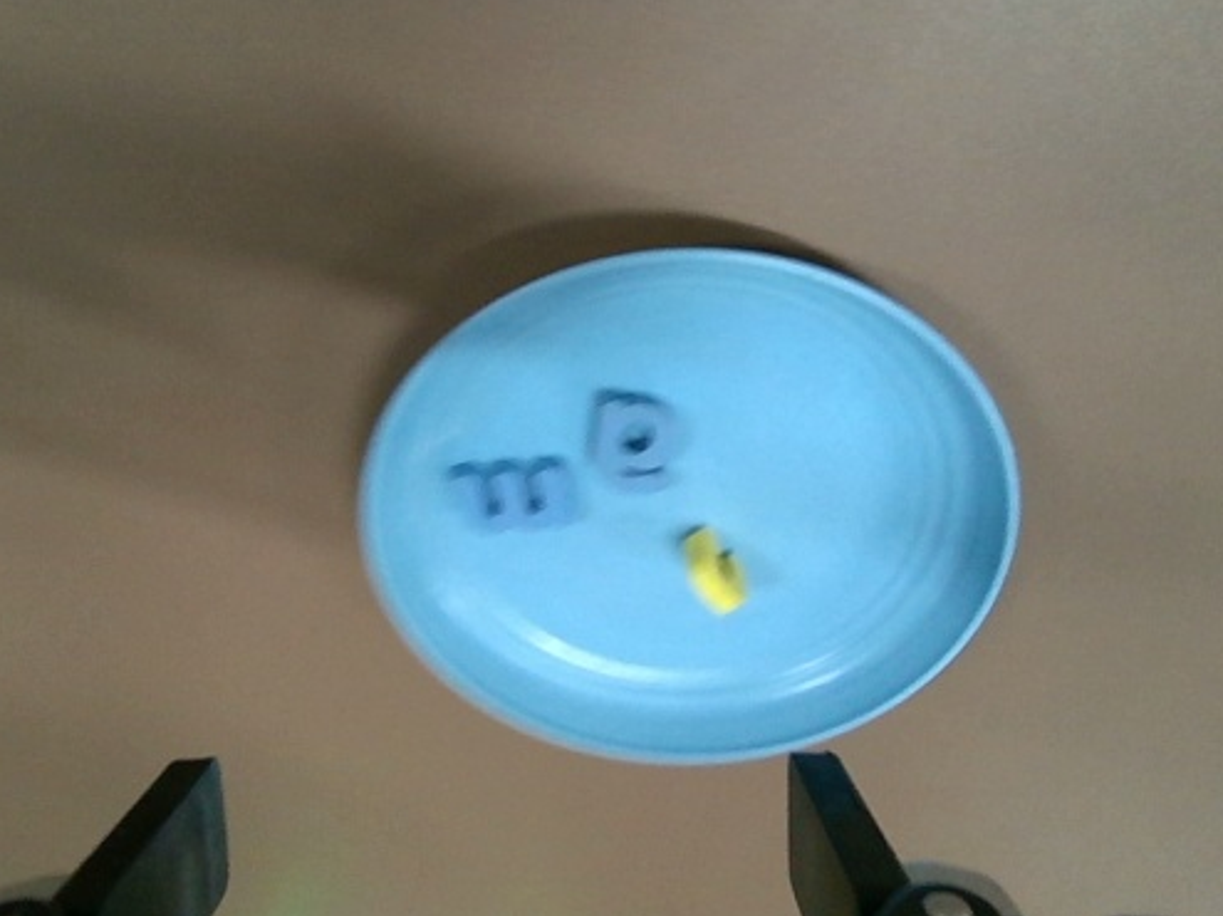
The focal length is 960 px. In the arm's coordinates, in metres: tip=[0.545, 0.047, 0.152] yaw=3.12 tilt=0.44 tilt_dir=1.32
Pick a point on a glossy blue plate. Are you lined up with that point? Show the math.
Glossy blue plate: pixel (652, 397)
Going straight down, the gripper lands at: (580, 370)
Offset right in the image ≈ 0.022 m
Offset up in the image ≈ -0.009 m
Image right, in the arm's axes = (cos(yaw), sin(yaw)) = (cos(3.12), sin(3.12)) = (-1.000, 0.022)
Image up, in the arm's axes = (-sin(yaw), cos(yaw)) = (-0.022, -1.000)
Move = offset right · image right + offset up · image up = 0.022 · (-1.000, 0.022) + (-0.009) · (-0.022, -1.000) = (-0.022, 0.009) m
New position = tip + move = (0.545, 0.047) + (-0.022, 0.009) = (0.523, 0.056) m
Length of the move = √((-0.022)² + 0.009²) = 0.024 m
Lined up (within 0.02 m)? 0.024 ≥ 0.02, so no
